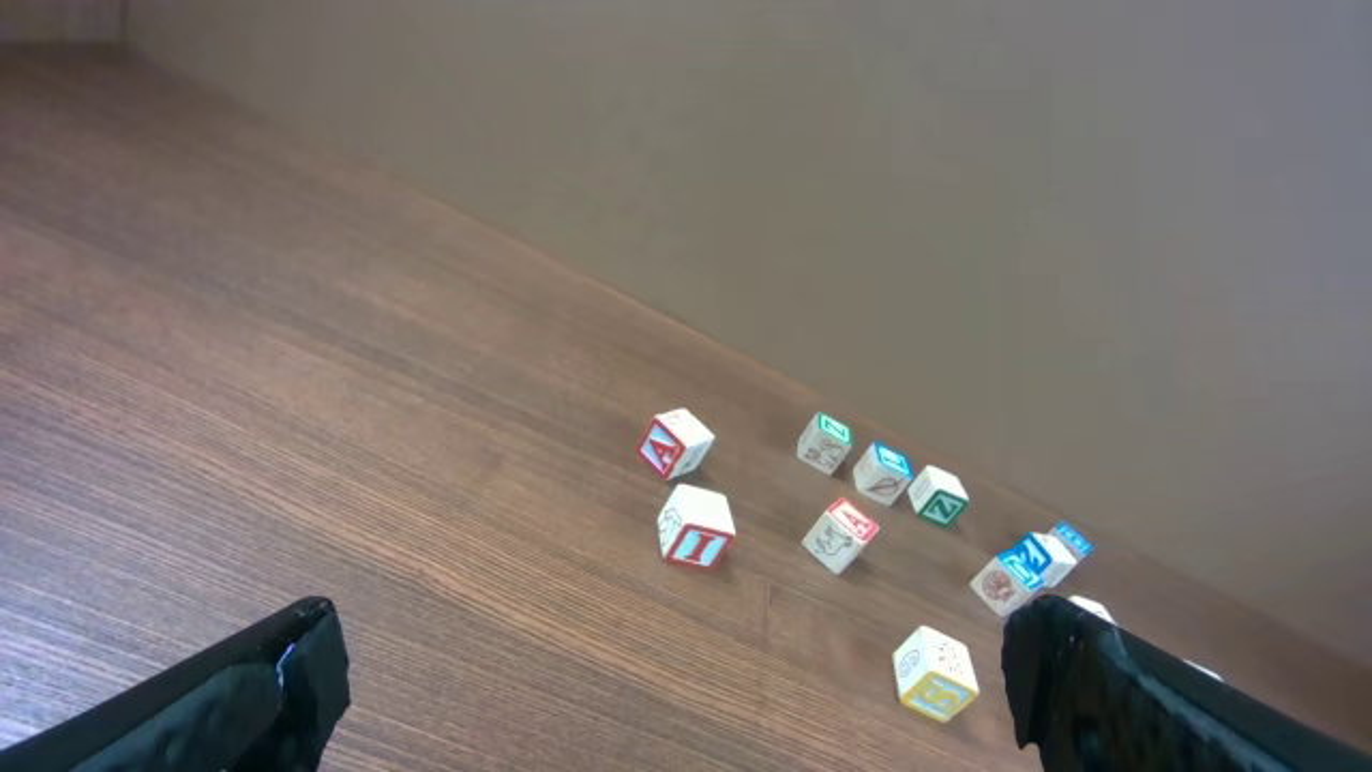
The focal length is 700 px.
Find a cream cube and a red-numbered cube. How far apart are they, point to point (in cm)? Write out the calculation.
Cream cube: pixel (935, 676), depth ≈ 34.6 cm
Red-numbered cube: pixel (693, 517), depth ≈ 35.5 cm
Difference in the image plane ≈ 14.4 cm
Depth difference = 35.5 - 34.6 = 0.9 cm
Distance = √(difference in the image plane² + depth difference²) = √(14.4² + 0.9²) = 14.4 cm
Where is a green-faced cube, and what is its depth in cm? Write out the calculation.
Location: (935, 492)
Edge pixels: (916, 479), (961, 511)
Apparent size = √((961 - 916)² + (511 - 479)²) = 55 px
Actual size ≈ 4.1 cm
Distance from the camera = focal length · actual size / apparent size = 700 · 4.1 / 55 = 52.2 cm
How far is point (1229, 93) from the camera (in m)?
0.497
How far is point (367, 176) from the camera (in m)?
0.583
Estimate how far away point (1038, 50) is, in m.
0.501
